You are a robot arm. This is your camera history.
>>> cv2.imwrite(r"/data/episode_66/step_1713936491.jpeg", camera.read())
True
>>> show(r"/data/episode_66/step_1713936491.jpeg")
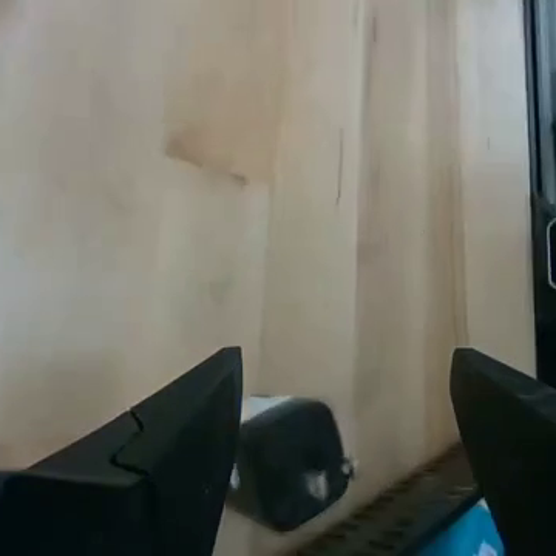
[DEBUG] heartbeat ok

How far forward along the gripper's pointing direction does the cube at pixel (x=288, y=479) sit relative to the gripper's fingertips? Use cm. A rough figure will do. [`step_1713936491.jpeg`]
3 centimeters
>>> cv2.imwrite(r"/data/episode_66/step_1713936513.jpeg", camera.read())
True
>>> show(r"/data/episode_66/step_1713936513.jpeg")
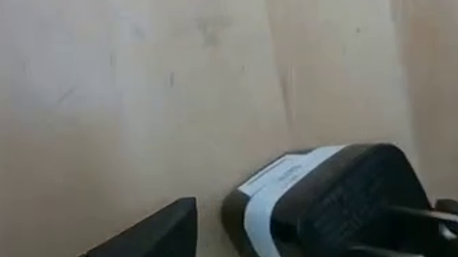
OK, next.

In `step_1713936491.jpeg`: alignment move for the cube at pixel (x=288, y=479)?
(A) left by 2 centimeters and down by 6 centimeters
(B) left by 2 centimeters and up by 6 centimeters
(A)
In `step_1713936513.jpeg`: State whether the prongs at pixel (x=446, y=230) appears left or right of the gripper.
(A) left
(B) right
(B)
